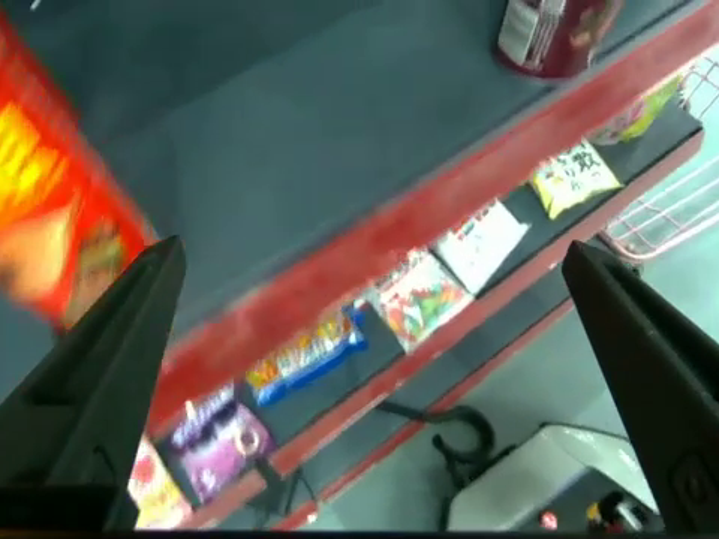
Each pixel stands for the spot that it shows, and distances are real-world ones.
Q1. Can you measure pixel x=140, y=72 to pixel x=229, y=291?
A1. 18.8 centimetres

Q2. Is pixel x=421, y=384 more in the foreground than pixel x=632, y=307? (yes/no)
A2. No

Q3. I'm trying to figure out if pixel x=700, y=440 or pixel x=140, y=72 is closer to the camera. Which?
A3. Pixel x=700, y=440

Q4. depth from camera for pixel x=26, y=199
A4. 16.1 centimetres

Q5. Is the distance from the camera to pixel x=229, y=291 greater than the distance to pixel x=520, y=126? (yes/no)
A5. No

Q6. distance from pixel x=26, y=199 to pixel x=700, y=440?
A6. 19.2 centimetres

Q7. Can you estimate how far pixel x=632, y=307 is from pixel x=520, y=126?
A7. 23.0 centimetres

